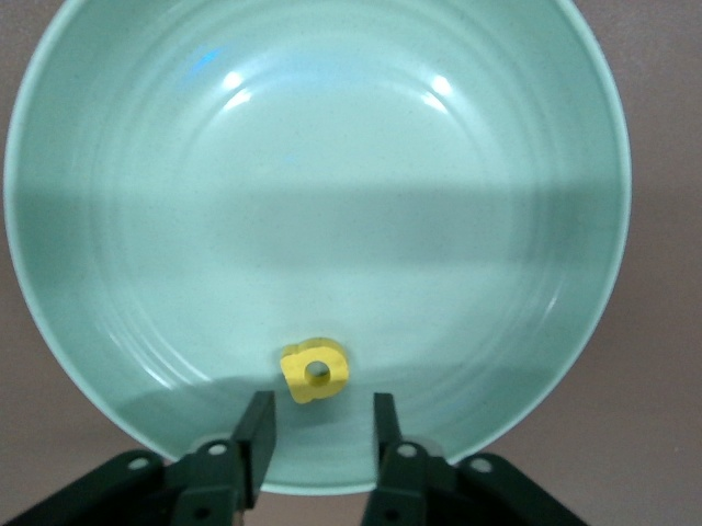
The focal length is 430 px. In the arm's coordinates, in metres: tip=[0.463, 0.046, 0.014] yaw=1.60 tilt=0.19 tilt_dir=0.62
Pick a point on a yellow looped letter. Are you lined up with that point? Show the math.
Yellow looped letter: pixel (315, 372)
Going straight down, the gripper lands at: (324, 399)
Error right in the picture ≈ -0.003 m
Error up in the picture ≈ 0.013 m
Picture right, in the arm's axes = (cos(yaw), sin(yaw)) = (cos(1.60), sin(1.60)) = (-0.029, 1.000)
Picture up, in the arm's axes = (-sin(yaw), cos(yaw)) = (-1.000, -0.029)
Move = error right · picture right + error up · picture up = -0.003 · (-0.029, 1.000) + 0.013 · (-1.000, -0.029) = (-0.013, -0.003) m
Target = tip + move = (0.463, 0.046) + (-0.013, -0.003) = (0.450, 0.043) m
Distance to move = √((-0.013)² + (-0.003)²) = 0.013 m
Lined up (within 0.02 m)? 0.013 < 0.02, so yes
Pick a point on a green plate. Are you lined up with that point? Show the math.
Green plate: pixel (133, 219)
Going straight down, the gripper lands at: (324, 399)
Error right in the picture ≈ -0.063 m
Error up in the picture ≈ 0.078 m
Picture right, in the arm's axes = (cos(yaw), sin(yaw)) = (cos(1.60), sin(1.60)) = (-0.029, 1.000)
Picture up, in the arm's axes = (-sin(yaw), cos(yaw)) = (-1.000, -0.029)
Move = error right · picture right + error up · picture up = -0.063 · (-0.029, 1.000) + 0.078 · (-1.000, -0.029) = (-0.076, -0.065) m
Target = tip + move = (0.463, 0.046) + (-0.076, -0.065) = (0.387, -0.019) m
Distance to move = √((-0.076)² + (-0.065)²) = 0.100 m
Lined up (within 0.02 m)? 0.100 ≥ 0.02, so no
